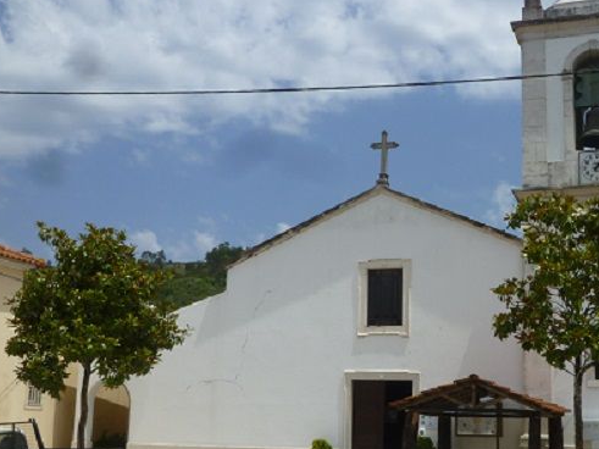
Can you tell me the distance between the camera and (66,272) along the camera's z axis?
622 inches

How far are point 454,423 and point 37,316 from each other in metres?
8.88

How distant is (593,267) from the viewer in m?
11.5

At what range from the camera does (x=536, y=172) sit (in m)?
18.2

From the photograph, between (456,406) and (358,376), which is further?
(358,376)

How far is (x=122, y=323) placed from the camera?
15549mm

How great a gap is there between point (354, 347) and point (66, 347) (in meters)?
7.18

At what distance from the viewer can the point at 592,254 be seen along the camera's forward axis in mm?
11519

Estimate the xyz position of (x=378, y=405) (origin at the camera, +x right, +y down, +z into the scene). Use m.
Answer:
(1.90, 4.34, 19.42)

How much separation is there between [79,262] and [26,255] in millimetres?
7042

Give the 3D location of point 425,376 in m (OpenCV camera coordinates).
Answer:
(2.92, 3.53, 18.77)

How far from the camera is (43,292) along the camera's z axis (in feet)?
51.2

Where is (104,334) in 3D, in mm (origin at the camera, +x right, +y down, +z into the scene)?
(-3570, 2052, 15550)

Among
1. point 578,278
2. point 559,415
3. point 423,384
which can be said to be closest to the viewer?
point 578,278

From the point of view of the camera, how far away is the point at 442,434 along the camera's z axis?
681 inches

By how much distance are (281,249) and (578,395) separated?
34.7 feet

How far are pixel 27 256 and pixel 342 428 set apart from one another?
944 cm

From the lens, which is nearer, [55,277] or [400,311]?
[55,277]

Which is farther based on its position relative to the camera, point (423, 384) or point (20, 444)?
point (423, 384)

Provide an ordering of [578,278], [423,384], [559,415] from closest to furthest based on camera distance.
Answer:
[578,278] → [559,415] → [423,384]

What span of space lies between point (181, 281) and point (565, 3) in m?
32.2

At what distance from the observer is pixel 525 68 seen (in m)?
19.1

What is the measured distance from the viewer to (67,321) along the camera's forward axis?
1538 centimetres
